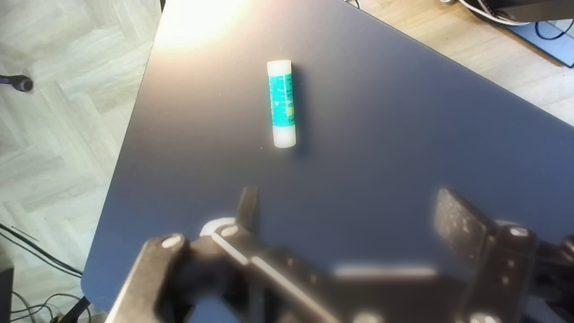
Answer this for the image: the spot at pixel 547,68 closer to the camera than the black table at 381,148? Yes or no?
no
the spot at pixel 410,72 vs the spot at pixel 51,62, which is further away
the spot at pixel 51,62
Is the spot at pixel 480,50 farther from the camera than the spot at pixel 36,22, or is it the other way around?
The spot at pixel 36,22 is deeper.
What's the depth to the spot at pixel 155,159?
Close to 21.2 inches.
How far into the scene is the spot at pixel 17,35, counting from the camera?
It's roughly 53.3 inches from the lens.
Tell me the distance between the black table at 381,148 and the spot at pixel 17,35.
Straight line: 63.3 inches.
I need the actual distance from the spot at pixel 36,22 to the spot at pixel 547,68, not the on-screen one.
Just about 75.4 inches.
